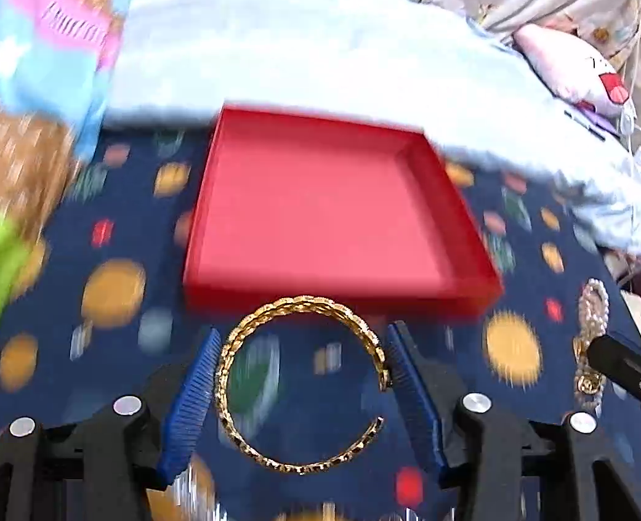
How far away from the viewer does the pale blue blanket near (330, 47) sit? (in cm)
60.7
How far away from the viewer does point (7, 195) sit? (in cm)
24.1
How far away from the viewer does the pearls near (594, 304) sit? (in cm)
36.9
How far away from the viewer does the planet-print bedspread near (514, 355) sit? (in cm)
30.0
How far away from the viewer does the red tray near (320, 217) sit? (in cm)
36.3
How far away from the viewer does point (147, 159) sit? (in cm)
37.2
